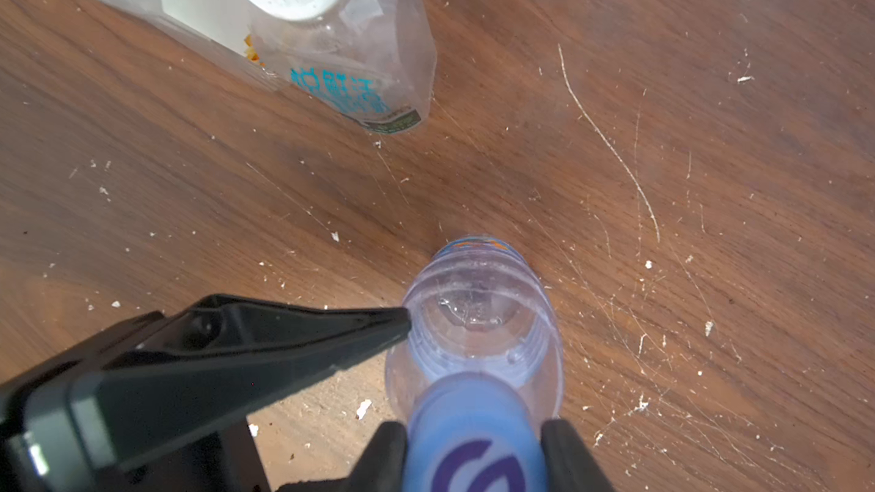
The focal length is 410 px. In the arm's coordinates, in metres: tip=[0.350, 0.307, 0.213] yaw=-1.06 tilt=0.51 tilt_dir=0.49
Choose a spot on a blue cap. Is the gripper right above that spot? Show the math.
Blue cap: pixel (475, 467)
Where the gripper would land: (459, 443)
Offset right in the image ≈ 0.002 m
Offset up in the image ≈ 0.002 m
Image right, in the arm's axes = (cos(yaw), sin(yaw)) = (cos(-1.06), sin(-1.06)) = (0.489, -0.872)
Image up, in the arm's axes = (-sin(yaw), cos(yaw)) = (0.872, 0.489)
Move = offset right × image right + offset up × image up = 0.002 × (0.489, -0.872) + 0.002 × (0.872, 0.489) = (0.003, -0.001) m
New position = tip + move = (0.350, 0.307) + (0.003, -0.001) = (0.353, 0.306) m
Distance to move = √(0.003² + (-0.001)²) = 0.003 m
Lined up (within 0.02 m)? 0.003 < 0.02, so yes
